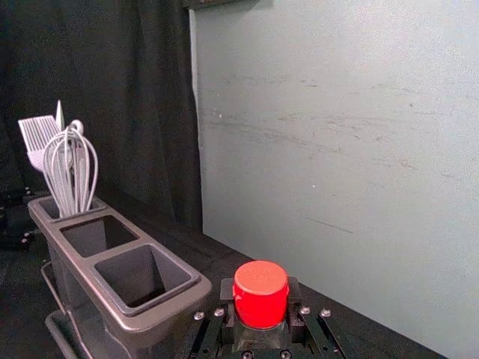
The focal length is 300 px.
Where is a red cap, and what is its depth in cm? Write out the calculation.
Location: (261, 273)
Edges: (261, 260), (261, 329)
Span in the image = 329 - 260 = 69 px
Actual span ≈ 3.1 cm
Depth = focal length * actual span / span in the image = 300 * 3.1 / 69 = 13.5 cm
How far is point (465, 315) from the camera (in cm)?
56.9
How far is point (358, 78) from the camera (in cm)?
59.2
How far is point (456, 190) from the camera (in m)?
0.527
